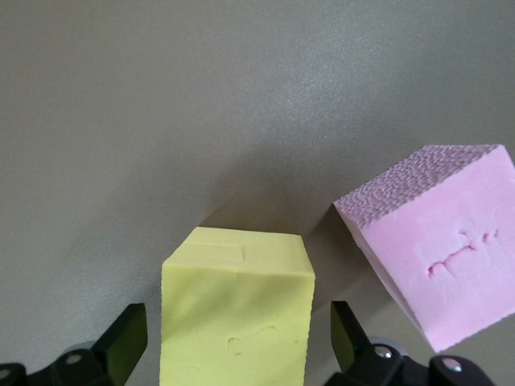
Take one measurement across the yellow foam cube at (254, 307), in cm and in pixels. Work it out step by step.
Physical size ≈ 6.0 cm
Opposite edges: (163, 306), (311, 309)
Size in pixels = √((311 − 163)² + (309 − 306)²) = 148 px
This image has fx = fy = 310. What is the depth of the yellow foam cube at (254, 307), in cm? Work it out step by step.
Depth = focal length × physical size / size in pixels = 310 × 6.0 / 148 = 12.6 cm
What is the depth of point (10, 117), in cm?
17.9
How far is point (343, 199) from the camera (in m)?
0.172
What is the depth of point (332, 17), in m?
0.163
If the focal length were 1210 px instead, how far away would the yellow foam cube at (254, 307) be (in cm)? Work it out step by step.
Depth = focal length × physical size / size in pixels = 1210 × 6.0 / 148 = 49.1 cm
